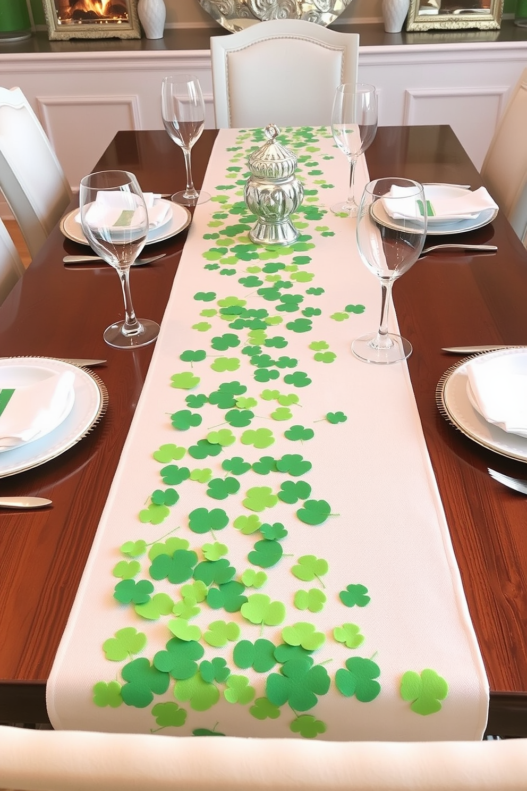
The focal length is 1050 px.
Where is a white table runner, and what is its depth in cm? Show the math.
Pixel: (270, 508)
Edges: (261, 133), (270, 735)
Apparent size = √((270 - 261)² + (735 - 133)²) = 602 px
True size ≈ 77.1 cm
Distance = focal length × true size / apparent size = 1050 × 77.1 / 602 = 134.5 cm
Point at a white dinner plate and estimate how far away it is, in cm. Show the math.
Pixel: (153, 234)
Edges: (61, 229), (189, 223)
Apparent size = √((189 - 61)² + (229 - 223)²) = 128 px
True size ≈ 24.2 cm
Distance = focal length × true size / apparent size = 1050 × 24.2 / 128 = 198.5 cm
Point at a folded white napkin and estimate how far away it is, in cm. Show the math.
Pixel: (438, 205)
Edges: (384, 205), (497, 205)
Apparent size = 497 - 384 = 113 px
True size ≈ 20.8 cm
Distance = focal length × true size / apparent size = 1050 × 20.8 / 113 = 193.3 cm
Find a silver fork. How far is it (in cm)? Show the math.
Pixel: (460, 247)
Edges: (423, 248), (497, 247)
Apparent size = √((497 - 423)² + (248 - 247)²) = 74 px
True size ≈ 13.3 cm
Distance = focal length × true size / apparent size = 1050 × 13.3 / 74 = 188.7 cm
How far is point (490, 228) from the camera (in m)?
1.962
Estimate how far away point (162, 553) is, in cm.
132.2
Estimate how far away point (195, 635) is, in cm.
124.1
